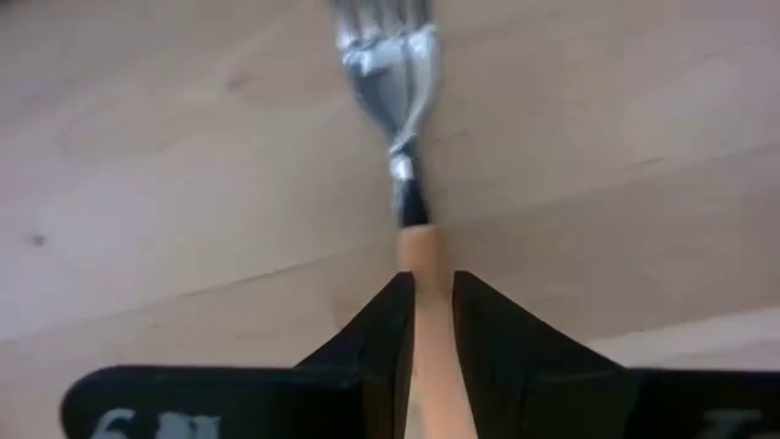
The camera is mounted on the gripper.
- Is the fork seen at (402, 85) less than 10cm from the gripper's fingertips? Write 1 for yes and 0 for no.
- 1
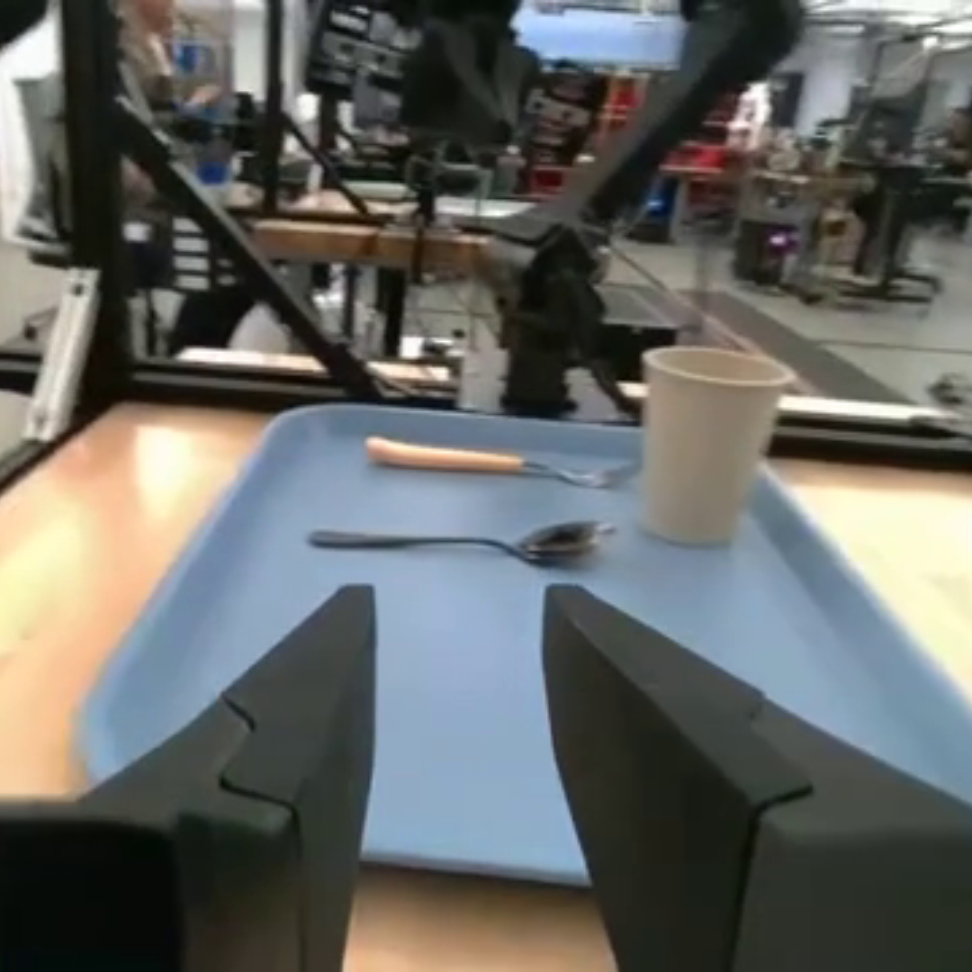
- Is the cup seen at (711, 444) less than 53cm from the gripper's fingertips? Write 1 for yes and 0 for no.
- 1
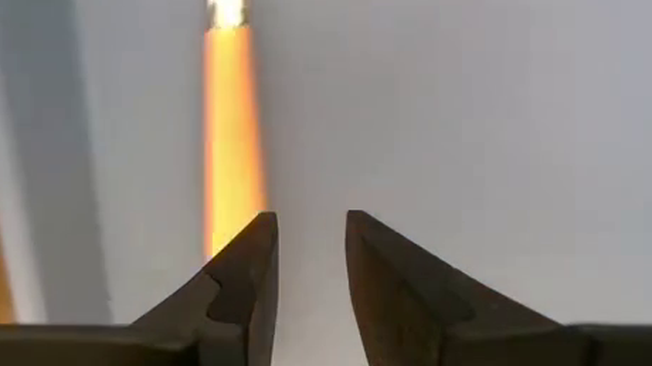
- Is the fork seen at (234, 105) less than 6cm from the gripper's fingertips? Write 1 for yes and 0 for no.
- 1
